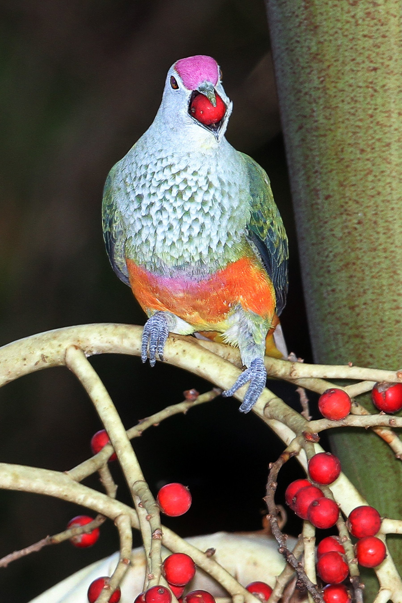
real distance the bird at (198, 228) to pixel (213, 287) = 0.03 m
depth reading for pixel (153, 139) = 0.41 m
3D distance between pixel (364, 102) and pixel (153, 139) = 0.09 m
